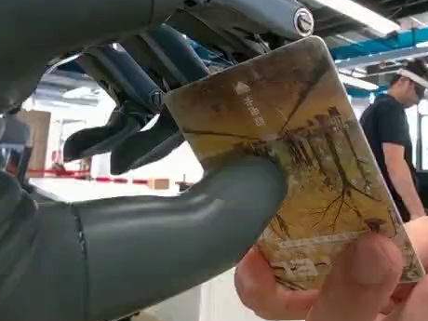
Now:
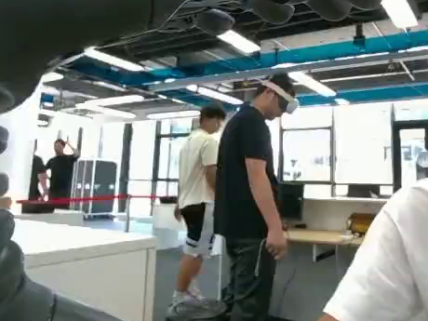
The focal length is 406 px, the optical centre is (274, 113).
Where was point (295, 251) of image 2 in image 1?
out of view
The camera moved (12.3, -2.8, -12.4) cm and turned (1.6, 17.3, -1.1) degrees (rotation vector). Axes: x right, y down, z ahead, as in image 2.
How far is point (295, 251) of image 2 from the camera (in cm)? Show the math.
In image 1: out of view, so can't triangulate
Depth ≈ 249.3 cm
